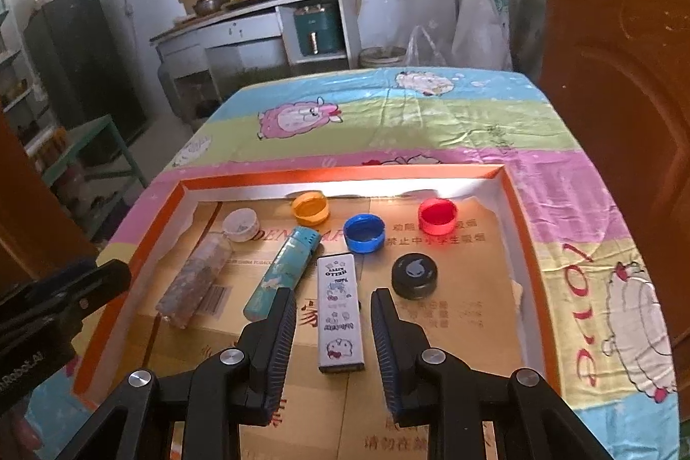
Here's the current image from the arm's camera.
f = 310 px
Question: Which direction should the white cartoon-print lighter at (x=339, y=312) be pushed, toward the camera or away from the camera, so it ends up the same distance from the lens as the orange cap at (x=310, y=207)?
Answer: Away from the camera

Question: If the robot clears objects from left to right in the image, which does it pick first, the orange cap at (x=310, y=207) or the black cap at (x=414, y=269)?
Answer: The orange cap

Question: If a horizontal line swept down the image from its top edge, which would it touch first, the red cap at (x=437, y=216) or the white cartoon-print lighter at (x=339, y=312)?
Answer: The red cap

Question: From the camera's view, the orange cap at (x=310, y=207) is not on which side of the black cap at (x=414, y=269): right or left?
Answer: Right

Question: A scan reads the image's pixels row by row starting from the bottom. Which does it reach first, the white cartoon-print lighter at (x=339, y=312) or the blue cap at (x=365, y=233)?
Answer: The white cartoon-print lighter

